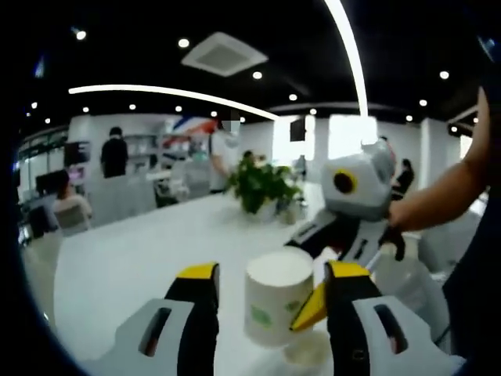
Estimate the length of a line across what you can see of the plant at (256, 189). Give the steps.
Physical span ≈ 27.4 cm
Endpoints: (241, 203), (282, 166)
Apparent span = √((282 - 241)² + (203 - 166)²) = 55 px
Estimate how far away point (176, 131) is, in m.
4.51
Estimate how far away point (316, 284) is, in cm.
40.8
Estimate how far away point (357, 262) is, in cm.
12.0
